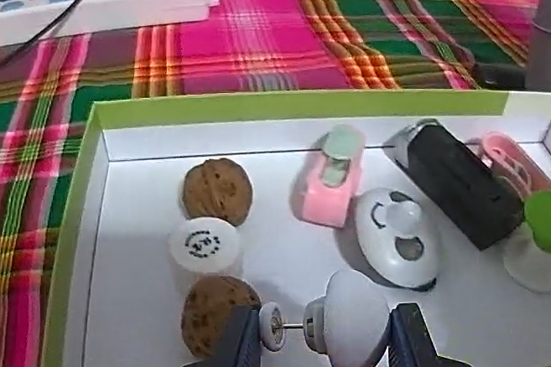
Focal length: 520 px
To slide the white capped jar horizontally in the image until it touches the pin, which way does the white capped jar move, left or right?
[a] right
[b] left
[a]
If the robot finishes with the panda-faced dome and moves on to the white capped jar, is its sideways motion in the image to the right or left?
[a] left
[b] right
[a]
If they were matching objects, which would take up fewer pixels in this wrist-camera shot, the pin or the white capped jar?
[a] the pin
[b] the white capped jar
[b]
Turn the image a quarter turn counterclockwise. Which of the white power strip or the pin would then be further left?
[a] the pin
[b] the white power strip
[b]
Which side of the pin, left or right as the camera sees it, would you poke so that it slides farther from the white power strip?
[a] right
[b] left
[b]
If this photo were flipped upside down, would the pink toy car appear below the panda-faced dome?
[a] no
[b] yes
[b]
